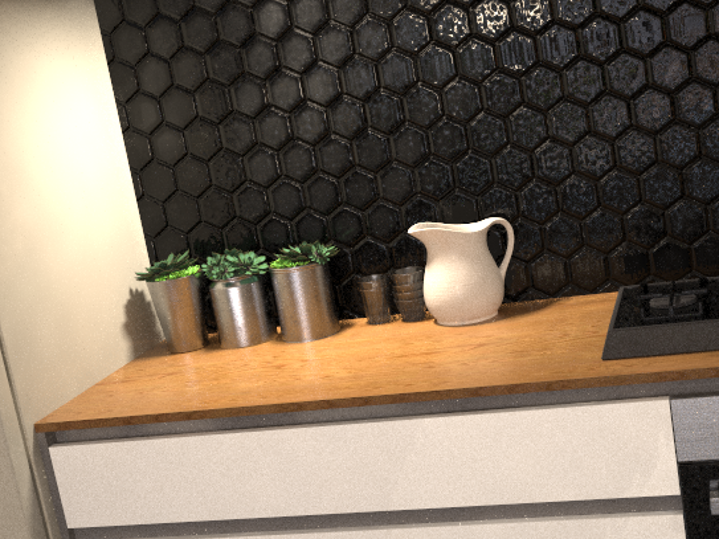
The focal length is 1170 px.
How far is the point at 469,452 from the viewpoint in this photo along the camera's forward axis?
6.71ft

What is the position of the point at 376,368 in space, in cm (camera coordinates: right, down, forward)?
(3, 19, 224)

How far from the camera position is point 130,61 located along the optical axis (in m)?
2.70

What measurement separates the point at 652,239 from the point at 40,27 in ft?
4.44

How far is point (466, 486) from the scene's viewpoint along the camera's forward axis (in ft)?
6.76

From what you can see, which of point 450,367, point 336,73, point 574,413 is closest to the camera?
point 574,413

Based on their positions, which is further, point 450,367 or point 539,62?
point 539,62

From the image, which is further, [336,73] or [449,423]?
[336,73]

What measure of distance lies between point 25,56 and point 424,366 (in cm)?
102

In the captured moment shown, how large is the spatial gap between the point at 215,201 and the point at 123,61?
0.38 meters

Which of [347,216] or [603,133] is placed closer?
[603,133]

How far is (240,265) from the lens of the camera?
2616 millimetres

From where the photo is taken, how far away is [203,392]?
2.29m

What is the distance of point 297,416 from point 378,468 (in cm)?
18

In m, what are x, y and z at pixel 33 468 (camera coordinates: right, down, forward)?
(-0.63, 0.38, 2.27)

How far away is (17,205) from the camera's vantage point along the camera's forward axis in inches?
91.1

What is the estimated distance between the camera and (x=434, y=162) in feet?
8.39

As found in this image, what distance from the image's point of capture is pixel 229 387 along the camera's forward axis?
2293mm

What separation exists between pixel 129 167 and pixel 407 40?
2.39ft

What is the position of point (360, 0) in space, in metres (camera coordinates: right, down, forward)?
(0.00, -0.57, 2.52)

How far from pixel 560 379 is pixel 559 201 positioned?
0.63 meters

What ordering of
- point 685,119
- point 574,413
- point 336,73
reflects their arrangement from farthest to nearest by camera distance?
1. point 336,73
2. point 685,119
3. point 574,413

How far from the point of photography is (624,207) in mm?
2463
